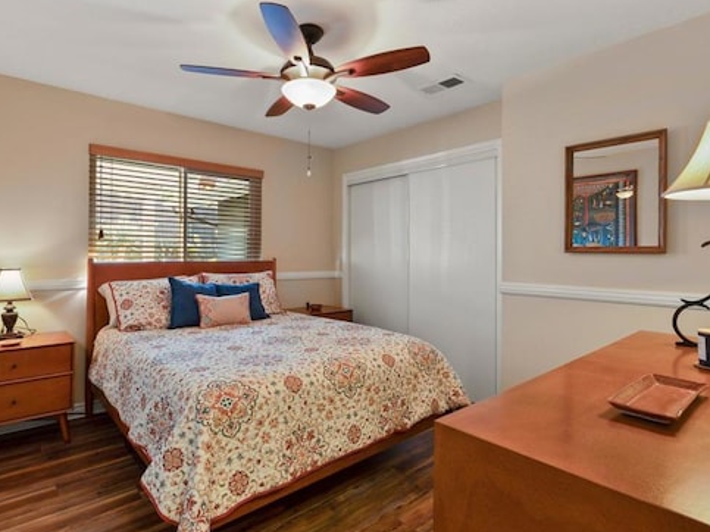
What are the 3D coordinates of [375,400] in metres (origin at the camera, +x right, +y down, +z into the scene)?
(0.11, 0.71, 2.24)

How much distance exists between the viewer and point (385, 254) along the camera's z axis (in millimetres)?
4319

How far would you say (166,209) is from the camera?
364 centimetres

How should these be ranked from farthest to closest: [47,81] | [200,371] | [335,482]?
[47,81] > [335,482] > [200,371]

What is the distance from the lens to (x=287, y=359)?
2146 mm

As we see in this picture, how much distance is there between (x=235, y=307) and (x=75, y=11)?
77.8 inches

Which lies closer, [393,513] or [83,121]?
[393,513]

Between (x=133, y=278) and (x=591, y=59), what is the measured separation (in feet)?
11.8

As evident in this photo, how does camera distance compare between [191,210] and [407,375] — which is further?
[191,210]

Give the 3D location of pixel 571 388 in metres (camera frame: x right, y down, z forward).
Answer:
(0.57, 0.32, 1.12)

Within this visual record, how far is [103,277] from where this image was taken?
324 cm

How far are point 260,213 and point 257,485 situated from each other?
9.50 ft

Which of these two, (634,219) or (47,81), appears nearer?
(634,219)

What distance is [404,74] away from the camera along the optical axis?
2874mm

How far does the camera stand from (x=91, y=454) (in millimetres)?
2598

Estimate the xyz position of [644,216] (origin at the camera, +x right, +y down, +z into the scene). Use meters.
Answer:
(1.66, -0.28, 2.46)

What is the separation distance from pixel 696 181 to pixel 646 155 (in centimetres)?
129

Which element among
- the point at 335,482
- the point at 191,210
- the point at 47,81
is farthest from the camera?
the point at 191,210

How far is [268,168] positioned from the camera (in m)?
4.28

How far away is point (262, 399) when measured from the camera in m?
1.82

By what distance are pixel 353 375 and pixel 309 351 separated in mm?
285

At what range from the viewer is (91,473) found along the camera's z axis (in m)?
2.38

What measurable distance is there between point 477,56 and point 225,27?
59.7 inches
